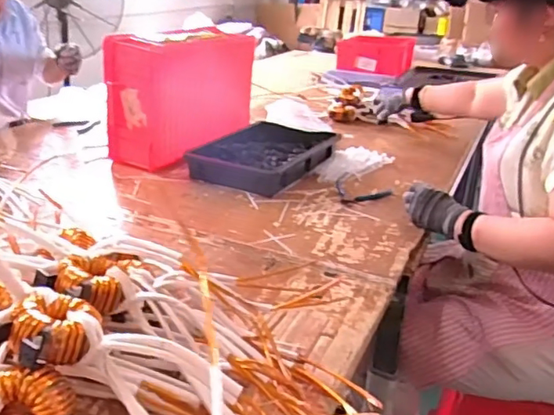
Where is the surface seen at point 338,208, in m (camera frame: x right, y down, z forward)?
(0.121, 0.002, 1.090)

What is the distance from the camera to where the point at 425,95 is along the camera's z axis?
145.3 cm

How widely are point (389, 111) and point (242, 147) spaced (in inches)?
19.08

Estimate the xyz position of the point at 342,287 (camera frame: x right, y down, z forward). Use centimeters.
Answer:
(9.5, 11.8, 80.9)

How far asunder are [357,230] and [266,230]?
16.6 cm

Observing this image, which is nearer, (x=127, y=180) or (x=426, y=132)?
(x=127, y=180)

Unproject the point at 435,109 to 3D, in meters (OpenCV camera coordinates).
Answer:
(0.411, -0.256, 1.444)

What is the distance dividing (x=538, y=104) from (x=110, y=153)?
89.0 centimetres

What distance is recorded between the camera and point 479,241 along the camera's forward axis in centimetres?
95.8

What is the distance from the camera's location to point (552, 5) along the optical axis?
88.6 centimetres

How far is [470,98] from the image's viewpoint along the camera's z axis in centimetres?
136.1

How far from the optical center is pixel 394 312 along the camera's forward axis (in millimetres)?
969

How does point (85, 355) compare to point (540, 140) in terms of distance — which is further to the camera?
point (540, 140)

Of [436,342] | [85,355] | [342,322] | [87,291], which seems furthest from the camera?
[436,342]

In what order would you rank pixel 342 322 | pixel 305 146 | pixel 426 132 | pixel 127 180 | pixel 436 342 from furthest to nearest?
pixel 426 132, pixel 305 146, pixel 127 180, pixel 436 342, pixel 342 322

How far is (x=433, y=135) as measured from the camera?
5.135 ft

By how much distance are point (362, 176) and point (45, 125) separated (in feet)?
3.039

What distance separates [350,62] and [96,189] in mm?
1502

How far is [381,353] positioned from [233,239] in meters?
0.348

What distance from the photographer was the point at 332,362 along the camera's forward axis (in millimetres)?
662

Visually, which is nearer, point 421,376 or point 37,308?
point 37,308

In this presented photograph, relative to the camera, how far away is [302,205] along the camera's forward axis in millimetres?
1098

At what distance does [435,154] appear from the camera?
4.657ft
